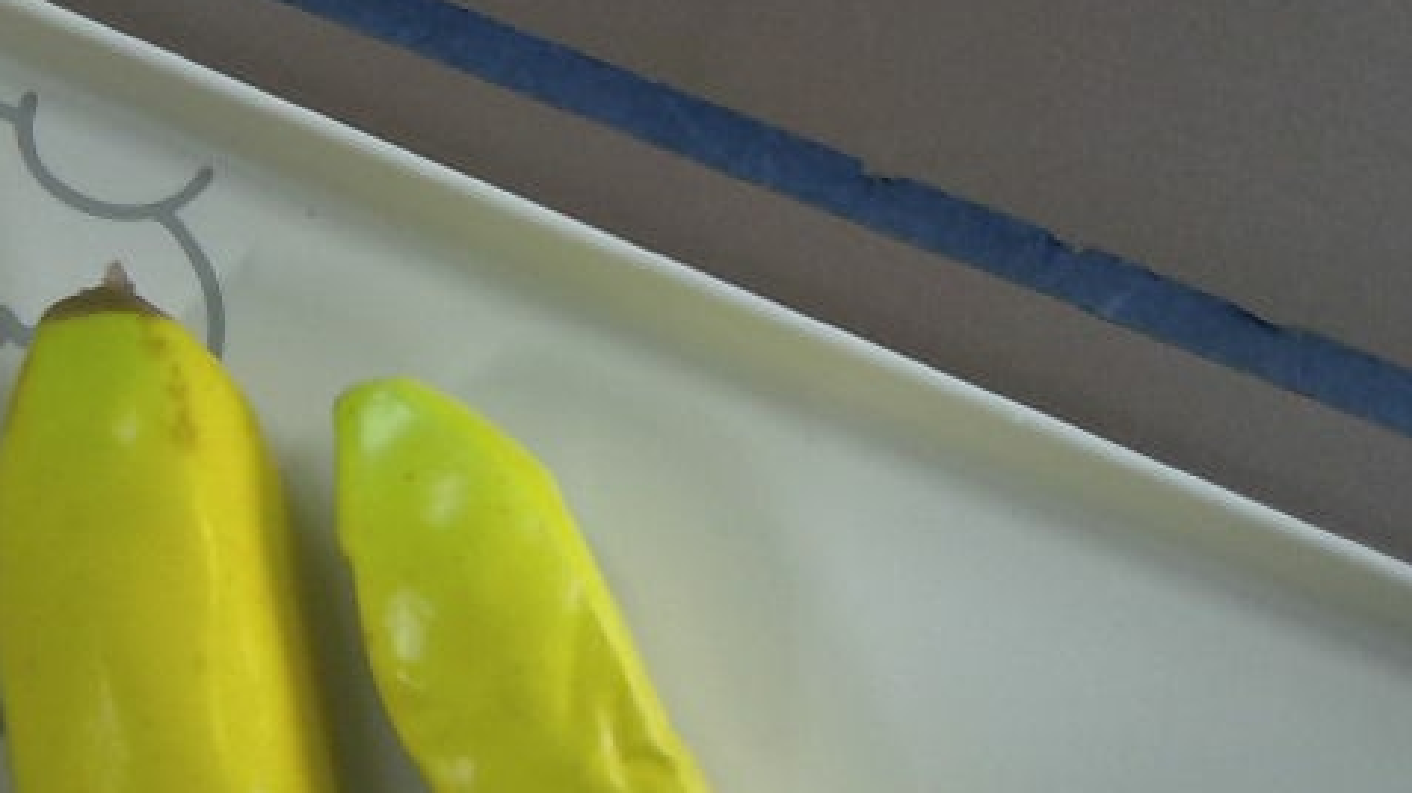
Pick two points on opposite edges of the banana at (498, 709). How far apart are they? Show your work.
Physical size ≈ 3.0 cm
Edge pixels: (411, 754), (632, 640)
Size in pixels = √((632 − 411)² + (754 − 640)²) = 249 px
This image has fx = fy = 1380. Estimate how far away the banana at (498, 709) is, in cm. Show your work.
Distance from the camera = focal length × physical size / size in pixels = 1380 × 3.0 / 249 = 16.6 cm
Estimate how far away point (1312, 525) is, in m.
0.20
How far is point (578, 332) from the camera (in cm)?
20.3
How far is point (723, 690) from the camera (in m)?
0.19
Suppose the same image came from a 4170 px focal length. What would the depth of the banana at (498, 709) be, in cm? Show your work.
Distance from the camera = focal length × physical size / size in pixels = 4170 × 3.0 / 249 = 50.2 cm
